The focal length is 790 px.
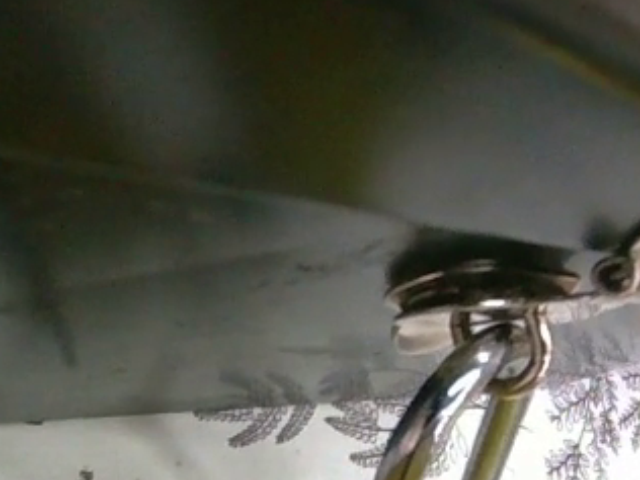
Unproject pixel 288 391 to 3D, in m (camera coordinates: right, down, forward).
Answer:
(-0.005, 0.022, 0.113)

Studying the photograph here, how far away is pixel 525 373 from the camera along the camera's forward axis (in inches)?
3.01

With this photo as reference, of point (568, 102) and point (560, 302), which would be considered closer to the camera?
point (568, 102)

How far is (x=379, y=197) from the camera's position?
54mm

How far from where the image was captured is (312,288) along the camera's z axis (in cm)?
7.1

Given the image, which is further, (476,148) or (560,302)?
(560,302)

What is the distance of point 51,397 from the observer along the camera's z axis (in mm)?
88

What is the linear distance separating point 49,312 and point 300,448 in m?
0.070

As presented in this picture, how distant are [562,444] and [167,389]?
11.7cm

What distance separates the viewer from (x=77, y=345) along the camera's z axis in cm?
7.4

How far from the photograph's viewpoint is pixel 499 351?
0.240ft

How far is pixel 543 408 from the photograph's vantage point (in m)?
0.181

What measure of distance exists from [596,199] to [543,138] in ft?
0.043

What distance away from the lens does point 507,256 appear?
0.231ft

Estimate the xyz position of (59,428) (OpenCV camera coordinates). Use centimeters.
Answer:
(-3.4, 2.4, 9.9)

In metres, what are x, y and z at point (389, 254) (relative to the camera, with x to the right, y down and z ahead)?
(0.006, 0.001, 0.066)

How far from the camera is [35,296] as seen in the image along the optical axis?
6.1cm

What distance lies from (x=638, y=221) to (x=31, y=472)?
0.075 m

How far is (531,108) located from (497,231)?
0.062 ft

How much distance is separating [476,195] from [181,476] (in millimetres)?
71
